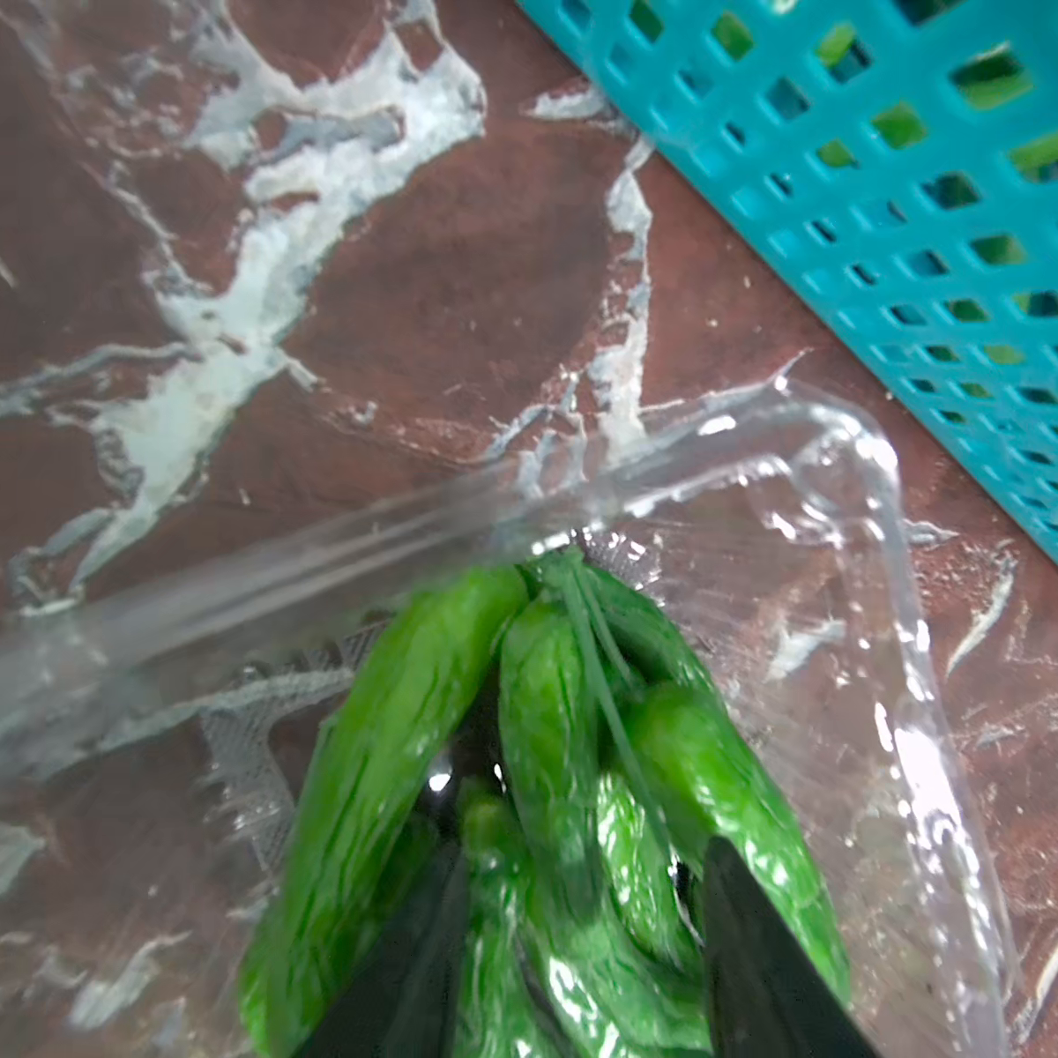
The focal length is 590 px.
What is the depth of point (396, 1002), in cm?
6.4
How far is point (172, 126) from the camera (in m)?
0.101
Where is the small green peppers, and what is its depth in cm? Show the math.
Location: (376, 733)
Opposite edges: (308, 770), (407, 819)
Size in the image = sqrt((407 - 308)**2 + (819 - 770)**2) = 110 px
Physical size ~ 1.9 cm
Distance from the camera = focal length * physical size / size in the image = 590 * 1.9 / 110 = 10.2 cm
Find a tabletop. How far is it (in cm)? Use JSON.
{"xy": [11, 182], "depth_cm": 9.5}
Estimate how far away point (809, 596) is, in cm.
14.8
